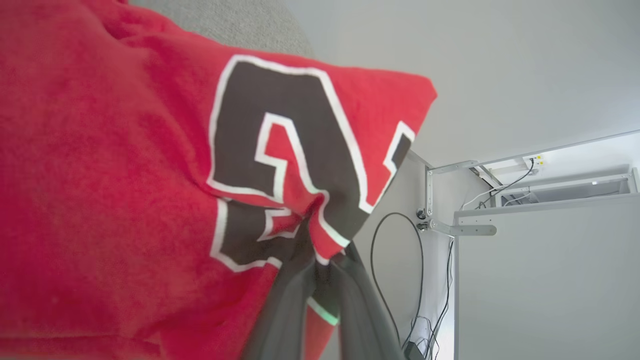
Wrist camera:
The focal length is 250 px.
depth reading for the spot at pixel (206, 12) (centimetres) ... 19.3
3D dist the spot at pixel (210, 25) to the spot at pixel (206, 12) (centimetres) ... 1.1
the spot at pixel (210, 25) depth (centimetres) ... 19.4
